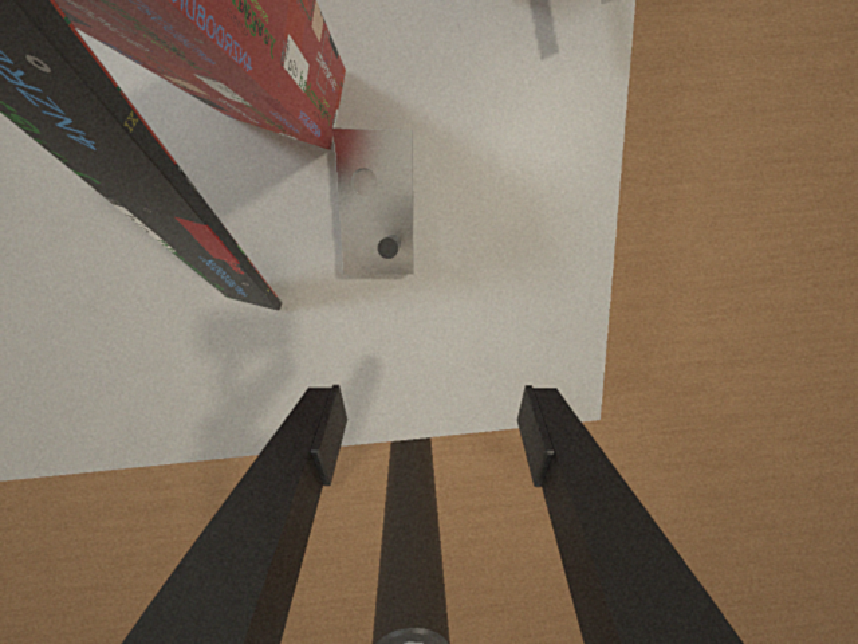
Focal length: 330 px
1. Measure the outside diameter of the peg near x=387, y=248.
around 0.5 inches
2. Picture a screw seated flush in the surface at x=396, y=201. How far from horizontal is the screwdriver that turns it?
around 90 deg
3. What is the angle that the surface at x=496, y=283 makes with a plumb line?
around 90 deg
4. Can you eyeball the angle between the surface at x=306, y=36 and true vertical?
around 0 deg
